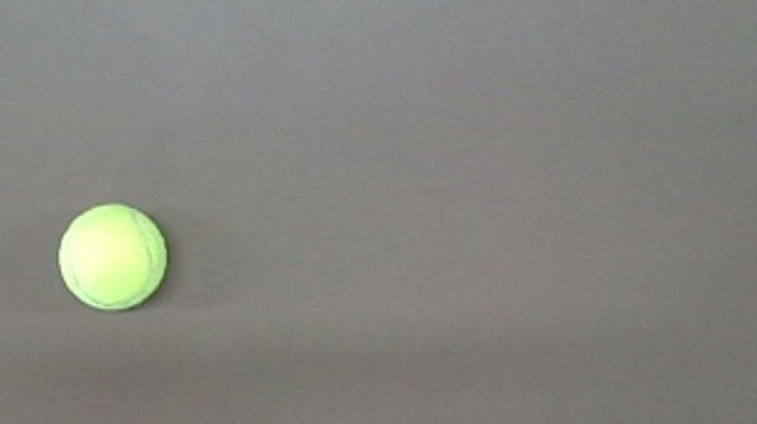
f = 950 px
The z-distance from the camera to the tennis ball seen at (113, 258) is 58.3 centimetres.
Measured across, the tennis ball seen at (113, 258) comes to 6.8 centimetres.
